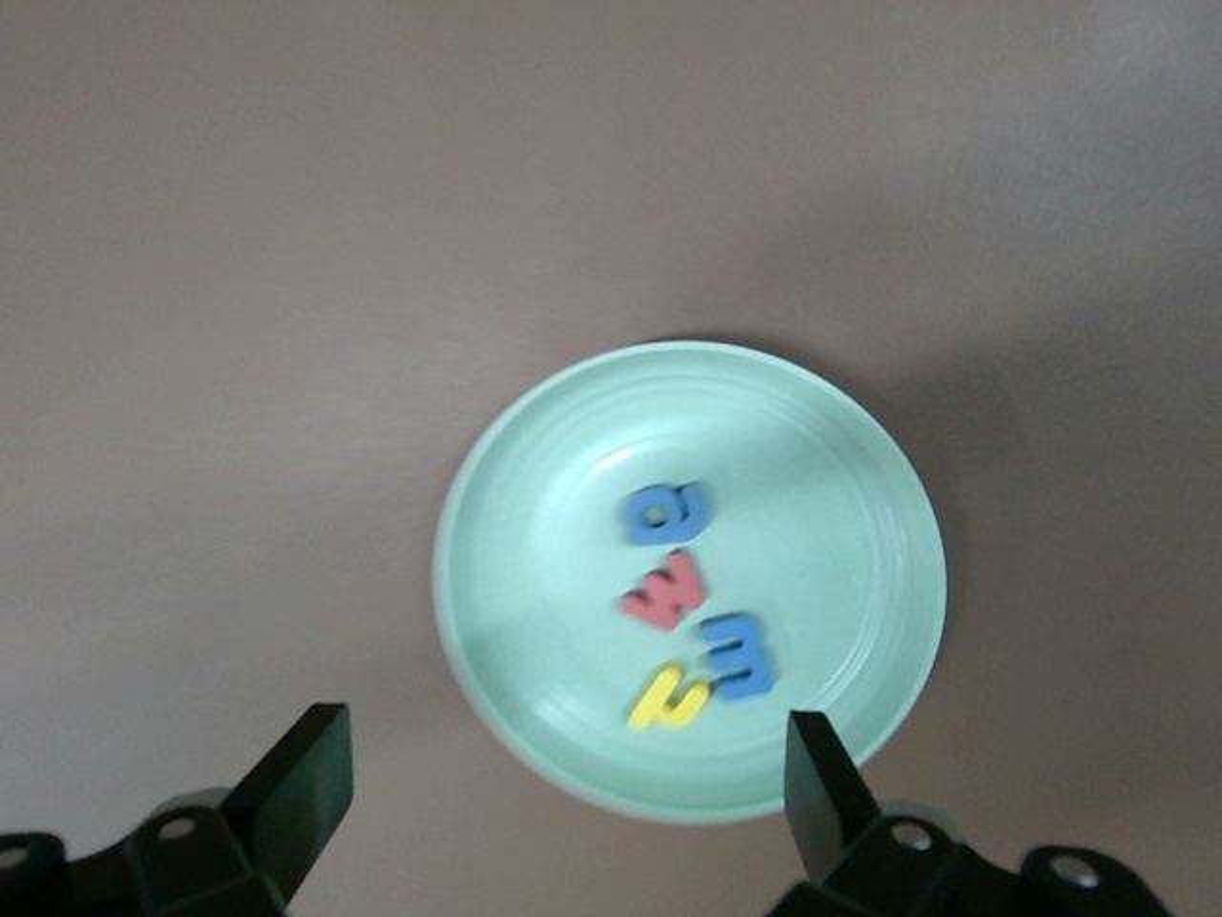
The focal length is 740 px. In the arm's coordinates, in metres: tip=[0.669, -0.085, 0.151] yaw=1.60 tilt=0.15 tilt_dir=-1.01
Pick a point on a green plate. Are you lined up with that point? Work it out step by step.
Green plate: at (821, 543)
Going straight down, the gripper lands at: (638, 554)
Offset right in the picture ≈ 0.076 m
Offset up in the picture ≈ 0.006 m
Picture right, in the arm's axes = (cos(yaw), sin(yaw)) = (cos(1.60), sin(1.60)) = (-0.029, 1.000)
Picture up, in the arm's axes = (-sin(yaw), cos(yaw)) = (-1.000, -0.029)
Move = offset right × picture right + offset up × picture up = 0.076 × (-0.029, 1.000) + 0.006 × (-1.000, -0.029) = (-0.008, 0.076) m
Goal = tip + move = (0.669, -0.085) + (-0.008, 0.076) = (0.661, -0.009) m
Length of the move = √((-0.008)² + 0.076²) = 0.076 m
Lined up (within 0.02 m)? 0.076 ≥ 0.02, so no
